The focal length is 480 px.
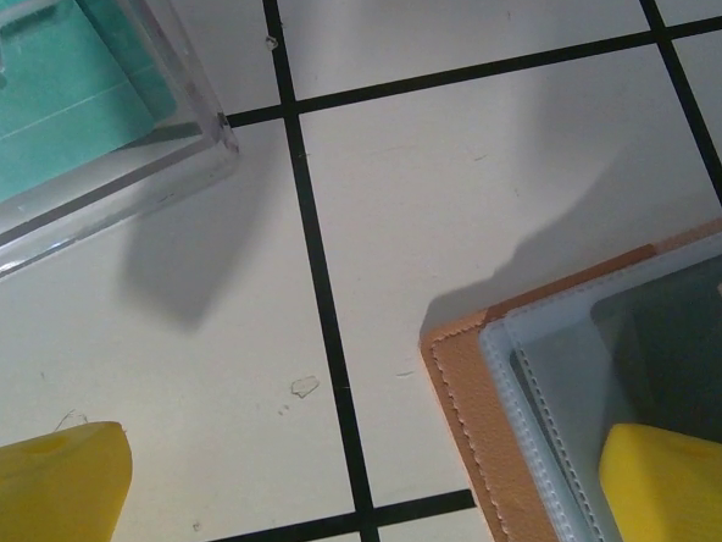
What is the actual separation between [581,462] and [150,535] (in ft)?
0.308

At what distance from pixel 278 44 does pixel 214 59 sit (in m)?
0.018

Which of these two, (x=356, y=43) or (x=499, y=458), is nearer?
(x=499, y=458)

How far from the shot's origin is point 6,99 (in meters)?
0.097

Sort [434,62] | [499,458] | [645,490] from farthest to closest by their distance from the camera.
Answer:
[434,62] → [499,458] → [645,490]

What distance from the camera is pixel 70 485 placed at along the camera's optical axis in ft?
0.249

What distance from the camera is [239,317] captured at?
114mm

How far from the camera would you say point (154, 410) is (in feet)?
0.359

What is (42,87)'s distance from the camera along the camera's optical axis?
9.9cm

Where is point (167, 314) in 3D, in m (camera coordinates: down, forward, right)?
(0.010, 0.114, -0.046)

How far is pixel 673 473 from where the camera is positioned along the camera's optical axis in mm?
75

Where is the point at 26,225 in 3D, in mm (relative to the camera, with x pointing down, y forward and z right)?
(-11, 118, -83)

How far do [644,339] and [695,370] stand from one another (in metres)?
0.012

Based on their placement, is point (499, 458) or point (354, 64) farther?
point (354, 64)

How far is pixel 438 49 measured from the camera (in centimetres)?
12.8

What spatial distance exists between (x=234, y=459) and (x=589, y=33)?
13.9 centimetres

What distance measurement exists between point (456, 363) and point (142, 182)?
8.9cm

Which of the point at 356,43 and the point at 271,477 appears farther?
the point at 356,43

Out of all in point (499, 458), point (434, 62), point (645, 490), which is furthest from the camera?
point (434, 62)

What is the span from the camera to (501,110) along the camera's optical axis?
12.3 centimetres

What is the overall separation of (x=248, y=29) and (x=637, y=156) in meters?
0.107

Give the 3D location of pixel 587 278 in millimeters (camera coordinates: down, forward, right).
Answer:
(2, 112, 53)

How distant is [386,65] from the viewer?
0.418ft
